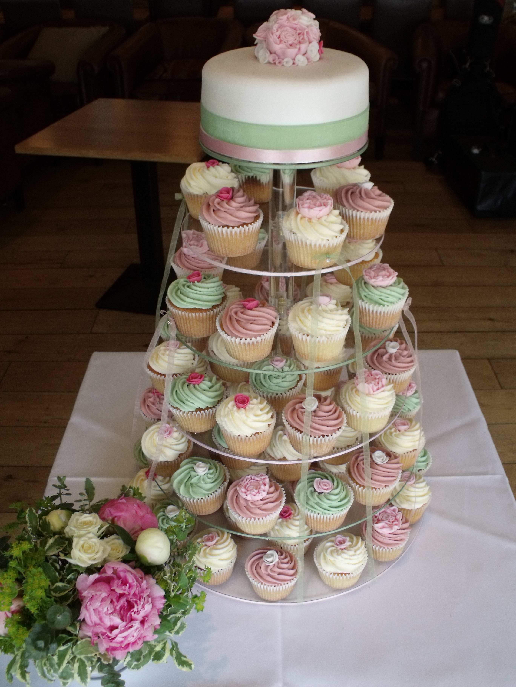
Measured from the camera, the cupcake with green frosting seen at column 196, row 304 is 1.4 m away.
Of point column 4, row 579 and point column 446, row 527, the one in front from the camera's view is point column 4, row 579.
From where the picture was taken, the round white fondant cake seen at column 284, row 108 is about 1.2 m away.
